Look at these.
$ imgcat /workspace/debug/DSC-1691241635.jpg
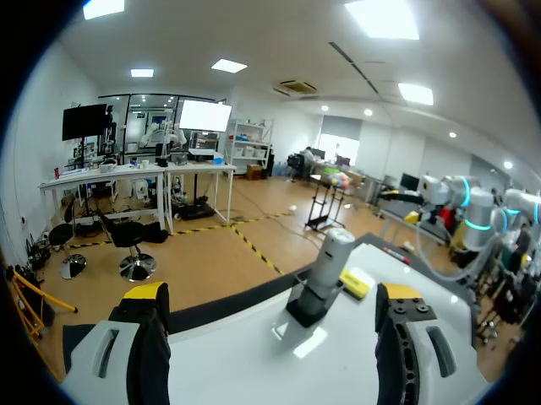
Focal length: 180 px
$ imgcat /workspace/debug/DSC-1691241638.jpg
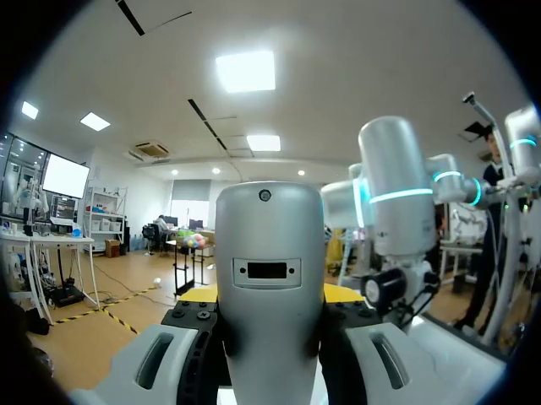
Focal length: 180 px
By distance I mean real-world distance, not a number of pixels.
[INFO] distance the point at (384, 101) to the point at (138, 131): 4088 millimeters.
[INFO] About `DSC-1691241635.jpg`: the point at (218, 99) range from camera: 4588 millimeters.
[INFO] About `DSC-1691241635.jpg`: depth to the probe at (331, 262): 257 millimeters.
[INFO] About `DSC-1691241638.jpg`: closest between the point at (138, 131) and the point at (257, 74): The point at (257, 74).
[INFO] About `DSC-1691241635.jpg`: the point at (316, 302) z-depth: 275 millimeters.
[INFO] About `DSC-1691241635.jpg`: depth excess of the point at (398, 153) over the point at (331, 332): 3508 millimeters.
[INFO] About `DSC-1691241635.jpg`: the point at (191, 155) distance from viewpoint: 1940 millimeters.
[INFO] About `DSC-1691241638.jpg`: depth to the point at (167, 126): 2481 millimeters.
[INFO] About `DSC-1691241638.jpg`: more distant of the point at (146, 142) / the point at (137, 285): The point at (146, 142).
